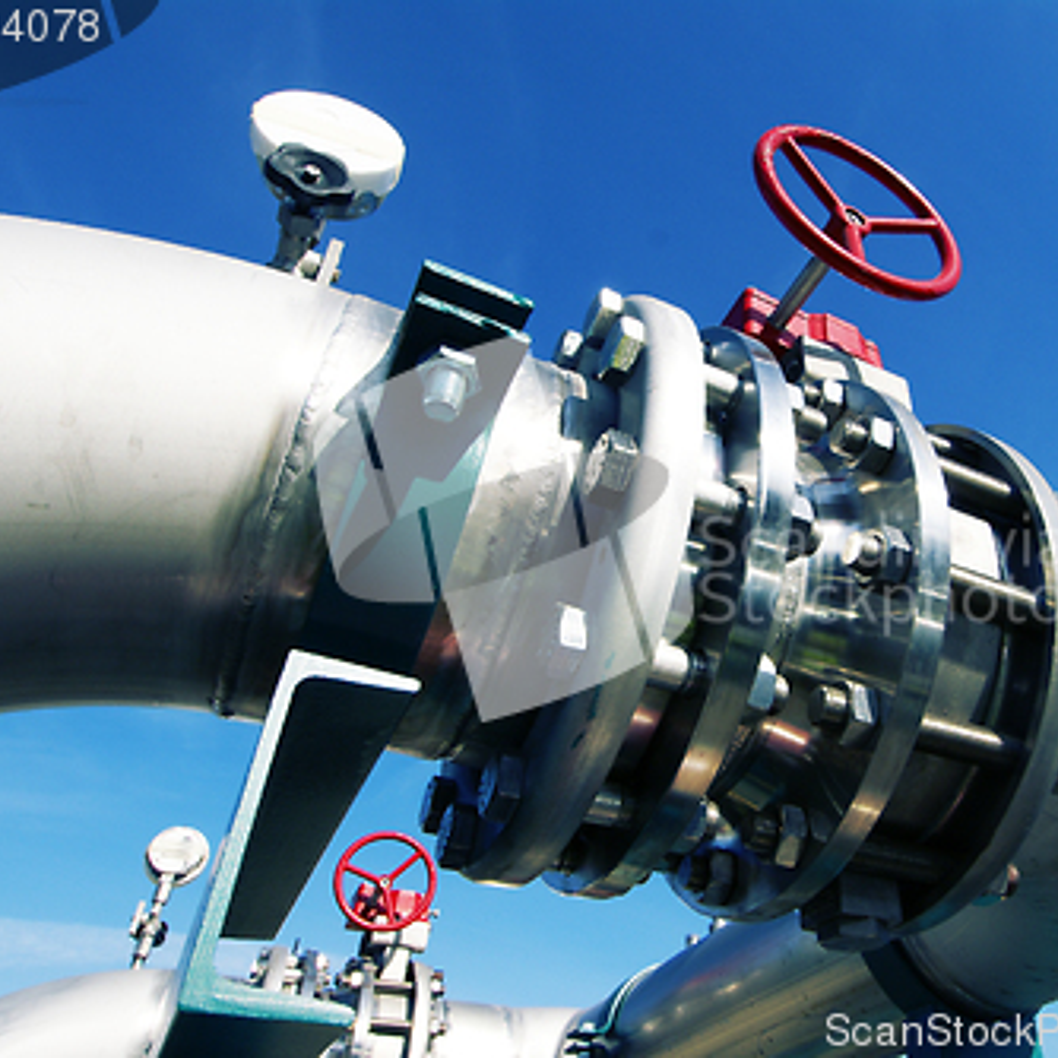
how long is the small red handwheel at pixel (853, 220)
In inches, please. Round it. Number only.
8

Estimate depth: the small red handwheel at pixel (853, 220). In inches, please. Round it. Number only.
38

